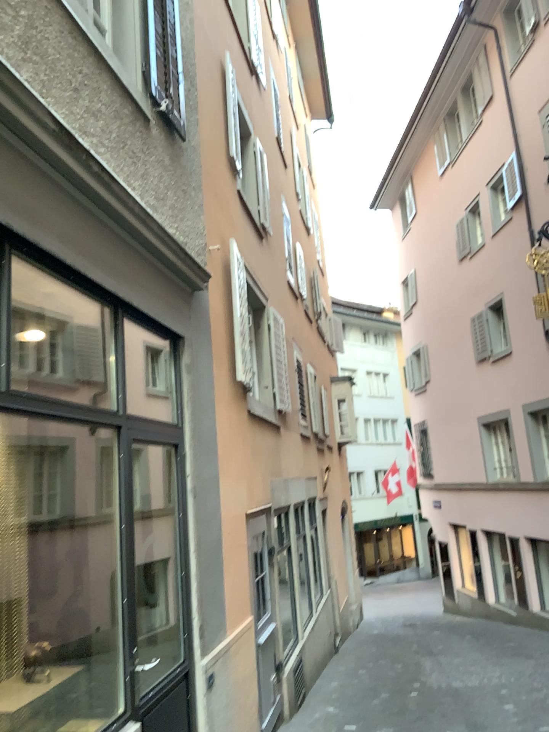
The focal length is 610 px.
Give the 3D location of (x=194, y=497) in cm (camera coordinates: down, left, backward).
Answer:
(99, 60, -453)

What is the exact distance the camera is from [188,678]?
4.07 m

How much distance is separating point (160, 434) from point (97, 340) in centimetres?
85

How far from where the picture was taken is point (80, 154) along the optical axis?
2.91 m

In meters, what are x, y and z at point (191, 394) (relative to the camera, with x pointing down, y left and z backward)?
(0.24, 0.65, -4.72)

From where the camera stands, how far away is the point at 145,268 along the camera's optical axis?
3947mm

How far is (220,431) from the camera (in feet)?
15.8

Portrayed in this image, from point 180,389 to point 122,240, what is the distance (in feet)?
4.45

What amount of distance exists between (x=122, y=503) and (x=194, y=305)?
1870 mm

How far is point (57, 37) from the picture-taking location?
9.84ft

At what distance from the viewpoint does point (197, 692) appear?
4.05m

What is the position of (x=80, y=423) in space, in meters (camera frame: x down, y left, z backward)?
(0.29, 0.95, -2.98)

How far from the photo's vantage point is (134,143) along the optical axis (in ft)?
12.9

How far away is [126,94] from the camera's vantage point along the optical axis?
3893 millimetres

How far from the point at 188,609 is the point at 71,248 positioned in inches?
104

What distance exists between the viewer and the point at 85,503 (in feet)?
15.7
